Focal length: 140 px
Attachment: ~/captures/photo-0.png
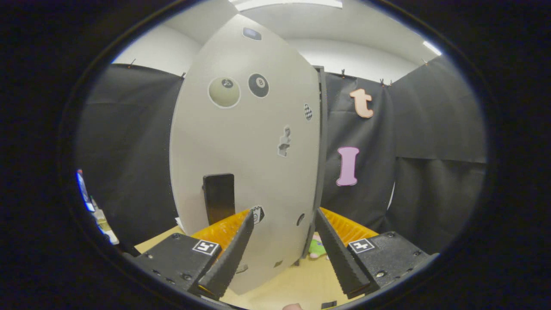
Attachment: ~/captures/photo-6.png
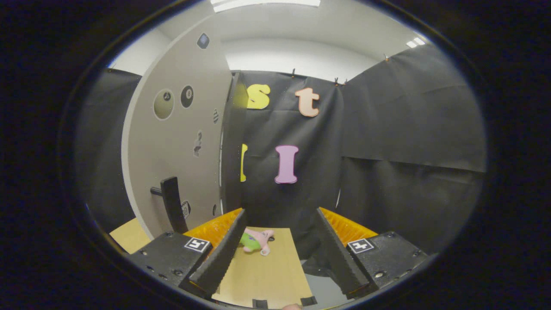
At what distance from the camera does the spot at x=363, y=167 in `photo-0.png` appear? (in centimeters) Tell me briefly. Roughly 87.2 centimeters from the viewpoint.
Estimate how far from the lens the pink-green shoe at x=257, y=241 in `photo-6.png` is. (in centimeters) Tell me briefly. Depth: 63.1 centimeters.
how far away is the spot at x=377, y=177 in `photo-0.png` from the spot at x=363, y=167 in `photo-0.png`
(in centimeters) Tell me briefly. That's roughly 15.7 centimeters.
